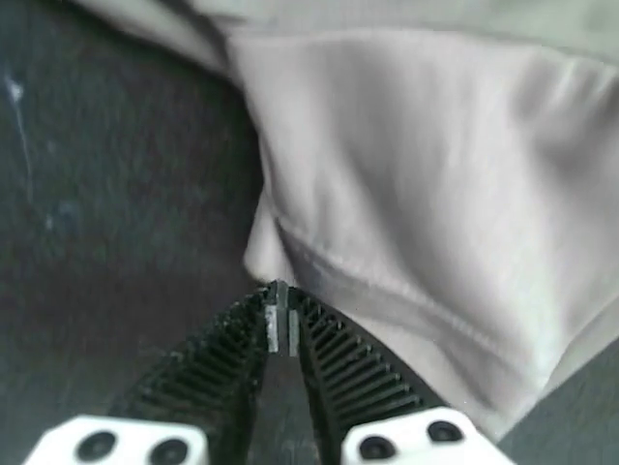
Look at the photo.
What's the range from the camera to the point at [203, 98]?
[1] 6.5 cm
[2] 11.9 cm
[2] 11.9 cm
What's the depth to the point at [135, 156]?
[1] 7.4 cm
[2] 12.6 cm
[2] 12.6 cm
Need depth of the point at [190, 280] from the camera.
[1] 65.0 cm
[2] 14.0 cm
[3] 30.1 cm
[2] 14.0 cm
From the camera, how far is the point at [284, 195]?
[1] 12.4 cm
[2] 21.4 cm
[3] 7.2 cm
[1] 12.4 cm
I'd like to know the distance between the point at [181, 116] and the point at [135, 156].
[1] 15.0 cm
[2] 1.8 cm
[3] 3.7 cm
[4] 7.4 cm
[2] 1.8 cm
please estimate depth for the point at [181, 116]
[1] 18.3 cm
[2] 8.1 cm
[3] 12.1 cm
[3] 12.1 cm
What depth would a depth sensor at the camera report for the point at [310, 168]?
[1] 23.7 cm
[2] 12.3 cm
[2] 12.3 cm
